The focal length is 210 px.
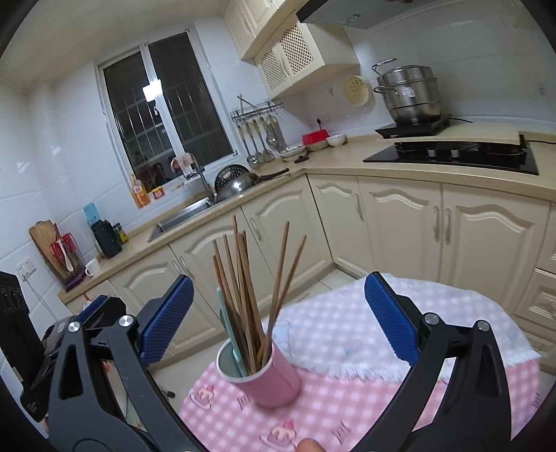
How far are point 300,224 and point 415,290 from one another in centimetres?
99.1

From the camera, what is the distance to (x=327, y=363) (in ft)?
0.86

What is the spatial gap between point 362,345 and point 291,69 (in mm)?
1505

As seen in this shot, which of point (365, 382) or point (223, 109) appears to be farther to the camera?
point (223, 109)

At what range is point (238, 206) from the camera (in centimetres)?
110.5

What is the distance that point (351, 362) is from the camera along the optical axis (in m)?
0.25

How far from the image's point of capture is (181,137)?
1476 millimetres

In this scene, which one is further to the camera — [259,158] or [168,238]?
[259,158]

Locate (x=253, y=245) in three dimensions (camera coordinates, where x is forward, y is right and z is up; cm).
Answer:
(117.8, -15.0, -17.6)

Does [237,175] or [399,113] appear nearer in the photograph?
[399,113]

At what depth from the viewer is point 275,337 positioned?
0.35 meters

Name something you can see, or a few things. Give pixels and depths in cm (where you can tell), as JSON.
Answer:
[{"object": "cup", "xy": [269, 379], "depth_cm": 19.4}, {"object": "pink-and-white checked cloth", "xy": [347, 410]}]

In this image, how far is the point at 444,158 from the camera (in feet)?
1.85

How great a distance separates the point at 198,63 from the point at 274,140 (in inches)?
37.87

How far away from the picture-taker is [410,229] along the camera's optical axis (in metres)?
0.74

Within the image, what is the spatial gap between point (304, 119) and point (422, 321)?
195.0cm

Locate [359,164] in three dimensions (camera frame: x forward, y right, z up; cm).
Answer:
(88.4, 34.8, 21.6)

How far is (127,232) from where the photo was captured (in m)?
1.30
